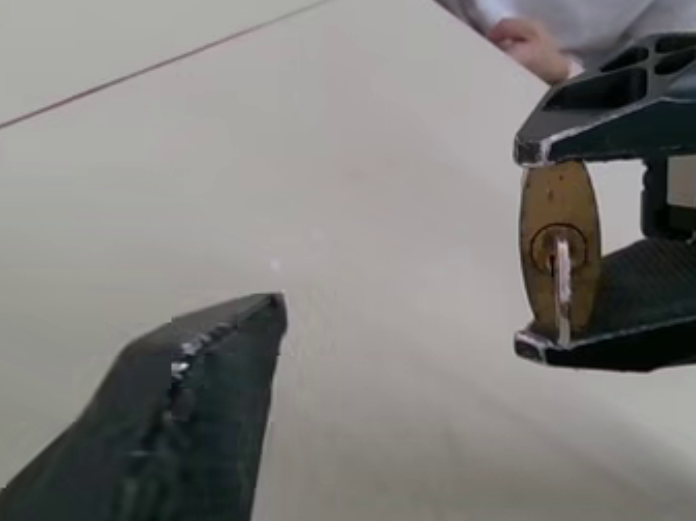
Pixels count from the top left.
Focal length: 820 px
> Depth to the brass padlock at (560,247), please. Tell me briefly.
It's 12.5 cm away.
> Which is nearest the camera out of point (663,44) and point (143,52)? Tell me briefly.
Point (663,44), I think.
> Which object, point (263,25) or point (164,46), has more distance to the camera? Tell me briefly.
Point (263,25) is further.
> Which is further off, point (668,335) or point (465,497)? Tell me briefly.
Point (465,497), by depth.
